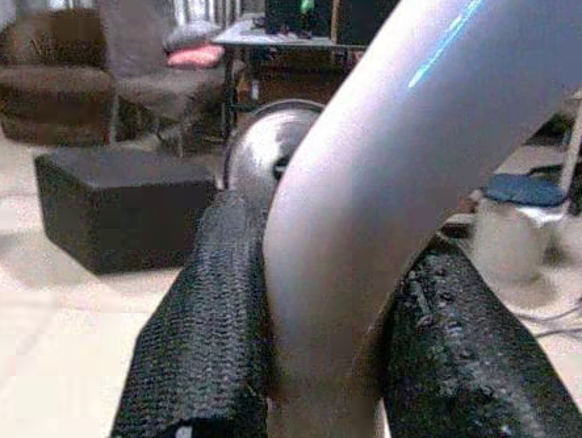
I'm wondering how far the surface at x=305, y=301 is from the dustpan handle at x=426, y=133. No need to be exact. 0.03 m
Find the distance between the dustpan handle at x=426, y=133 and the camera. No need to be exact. 0.06 m
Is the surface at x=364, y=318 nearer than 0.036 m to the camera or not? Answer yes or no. No
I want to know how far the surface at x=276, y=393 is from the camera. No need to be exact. 0.08 m
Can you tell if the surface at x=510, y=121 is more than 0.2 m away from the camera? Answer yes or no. No
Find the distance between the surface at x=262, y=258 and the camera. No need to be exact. 0.08 m
